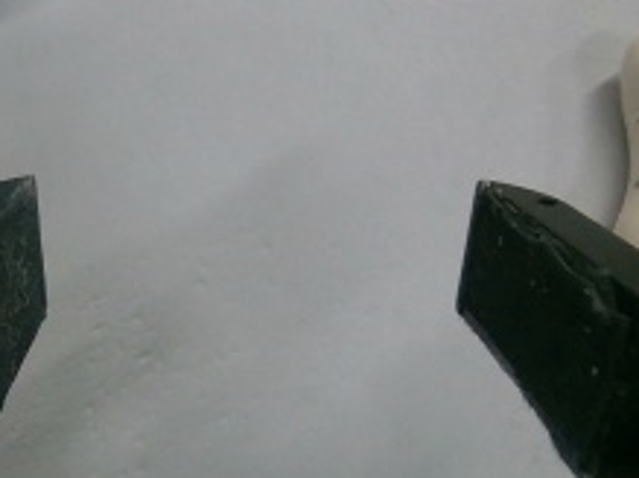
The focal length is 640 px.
camera to the point at x=304, y=351 distance pls
Use mm. Roughly is fine.
154 mm.
What's the distance from my viewpoint to the point at x=555, y=260 in mm? Roughly is fine.
89 mm.
What's the depth of the point at x=363, y=190 in this frame in mm? Roughly is fine.
176 mm.
